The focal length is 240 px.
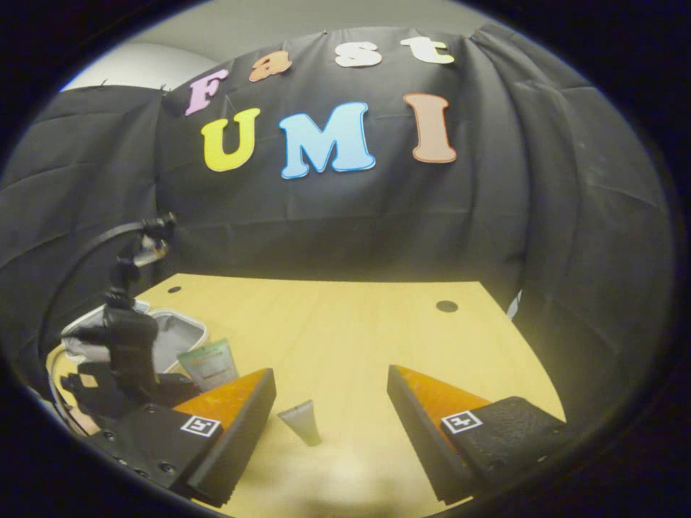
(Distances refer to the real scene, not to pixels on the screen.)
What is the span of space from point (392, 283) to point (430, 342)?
0.26 metres

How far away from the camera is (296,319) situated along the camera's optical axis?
1.546 ft

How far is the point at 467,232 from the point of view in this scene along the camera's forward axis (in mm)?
651

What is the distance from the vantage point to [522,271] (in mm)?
630

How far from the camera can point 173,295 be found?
573 mm

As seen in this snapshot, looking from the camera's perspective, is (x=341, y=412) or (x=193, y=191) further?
(x=193, y=191)

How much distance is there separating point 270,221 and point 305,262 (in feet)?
0.67

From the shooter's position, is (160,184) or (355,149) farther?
(160,184)

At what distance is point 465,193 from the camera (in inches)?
24.47

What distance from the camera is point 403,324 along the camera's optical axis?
0.44 m

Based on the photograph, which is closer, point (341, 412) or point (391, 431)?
point (391, 431)

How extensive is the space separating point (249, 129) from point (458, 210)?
81.8 cm

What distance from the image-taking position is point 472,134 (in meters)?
0.56

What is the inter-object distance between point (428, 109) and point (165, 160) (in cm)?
120.0

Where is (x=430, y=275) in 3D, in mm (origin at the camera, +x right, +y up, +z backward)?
(275, -58, -709)

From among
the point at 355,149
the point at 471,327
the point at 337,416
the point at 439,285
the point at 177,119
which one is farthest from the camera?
the point at 177,119

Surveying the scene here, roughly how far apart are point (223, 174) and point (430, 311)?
888 mm

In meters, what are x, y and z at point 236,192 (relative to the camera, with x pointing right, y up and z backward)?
(-0.407, 0.289, -0.766)

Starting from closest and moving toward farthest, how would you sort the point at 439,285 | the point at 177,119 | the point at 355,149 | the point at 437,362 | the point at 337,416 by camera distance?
the point at 337,416
the point at 437,362
the point at 439,285
the point at 355,149
the point at 177,119

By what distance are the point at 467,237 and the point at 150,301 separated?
1.04 metres

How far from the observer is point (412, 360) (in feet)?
1.12

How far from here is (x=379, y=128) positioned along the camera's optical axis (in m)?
0.62

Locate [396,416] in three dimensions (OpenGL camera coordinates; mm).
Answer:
(73, -237, -235)
